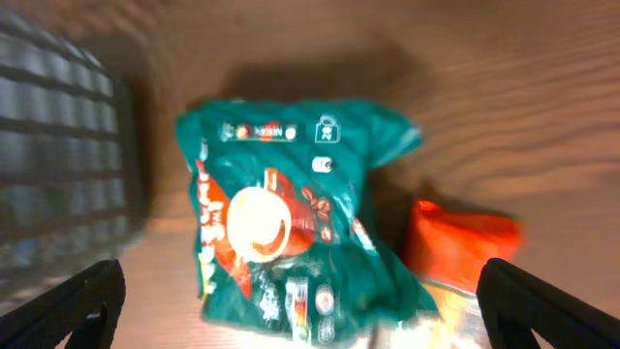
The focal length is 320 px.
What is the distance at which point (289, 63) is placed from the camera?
1.021 ft

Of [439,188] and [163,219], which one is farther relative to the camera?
[163,219]

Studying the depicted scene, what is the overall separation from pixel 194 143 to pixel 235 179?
0.176ft

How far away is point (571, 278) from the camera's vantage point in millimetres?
269

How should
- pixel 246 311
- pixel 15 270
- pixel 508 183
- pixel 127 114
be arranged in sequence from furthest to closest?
pixel 127 114 > pixel 508 183 > pixel 246 311 > pixel 15 270

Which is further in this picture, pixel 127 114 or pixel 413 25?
pixel 127 114

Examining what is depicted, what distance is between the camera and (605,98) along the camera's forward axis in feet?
0.848

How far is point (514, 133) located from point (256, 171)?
22.6 centimetres

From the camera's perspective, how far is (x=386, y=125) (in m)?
0.219

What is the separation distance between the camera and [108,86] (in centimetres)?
31.0

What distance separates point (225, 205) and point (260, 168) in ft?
0.149

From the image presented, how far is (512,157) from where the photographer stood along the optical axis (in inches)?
10.80

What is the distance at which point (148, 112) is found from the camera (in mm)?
345

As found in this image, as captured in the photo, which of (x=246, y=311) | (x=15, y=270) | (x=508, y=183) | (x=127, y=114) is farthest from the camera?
(x=127, y=114)

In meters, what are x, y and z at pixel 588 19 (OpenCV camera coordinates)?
(0.233, -0.127, 0.259)

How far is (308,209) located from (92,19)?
342 millimetres

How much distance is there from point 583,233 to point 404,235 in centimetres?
14.8

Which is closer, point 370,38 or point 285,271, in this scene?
point 285,271

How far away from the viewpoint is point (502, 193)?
0.277 meters

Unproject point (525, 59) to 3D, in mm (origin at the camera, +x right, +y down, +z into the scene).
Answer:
(189, -98, 269)

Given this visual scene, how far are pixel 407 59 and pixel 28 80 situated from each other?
0.991 ft

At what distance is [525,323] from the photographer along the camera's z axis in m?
0.075

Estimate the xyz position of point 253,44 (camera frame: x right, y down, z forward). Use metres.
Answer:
(-0.055, -0.131, 0.318)
